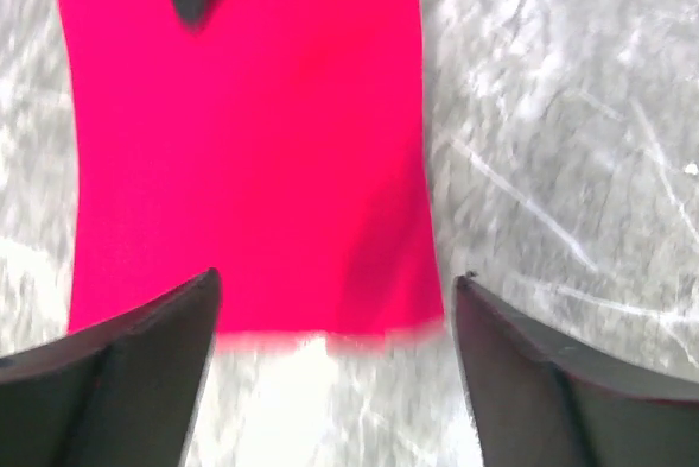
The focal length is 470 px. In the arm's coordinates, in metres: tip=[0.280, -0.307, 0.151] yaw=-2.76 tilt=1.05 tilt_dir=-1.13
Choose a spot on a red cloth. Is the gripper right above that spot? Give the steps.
Red cloth: at (252, 150)
Spot straight below the gripper: (371, 296)
Offset right in the image ≈ -0.072 m
Offset up in the image ≈ 0.087 m
Image right, in the arm's axes = (cos(yaw), sin(yaw)) = (cos(-2.76), sin(-2.76)) = (-0.928, -0.372)
Image up, in the arm's axes = (-sin(yaw), cos(yaw)) = (0.372, -0.928)
Move = offset right · image right + offset up · image up = -0.072 · (-0.928, -0.372) + 0.087 · (0.372, -0.928) = (0.099, -0.054) m
Goal = tip + move = (0.280, -0.307) + (0.099, -0.054) = (0.379, -0.361) m
Distance to move = √(0.099² + (-0.054)²) = 0.113 m
Lined up (within 0.02 m)? 0.113 ≥ 0.02, so no
